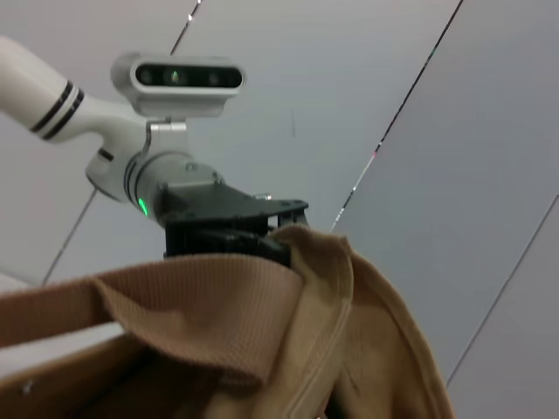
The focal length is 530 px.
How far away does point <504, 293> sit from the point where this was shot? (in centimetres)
63.2
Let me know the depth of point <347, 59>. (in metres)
0.931
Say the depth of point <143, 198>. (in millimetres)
348
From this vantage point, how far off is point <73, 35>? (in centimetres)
78.9
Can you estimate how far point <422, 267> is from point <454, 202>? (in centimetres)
10.5
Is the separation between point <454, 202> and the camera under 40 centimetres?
No.
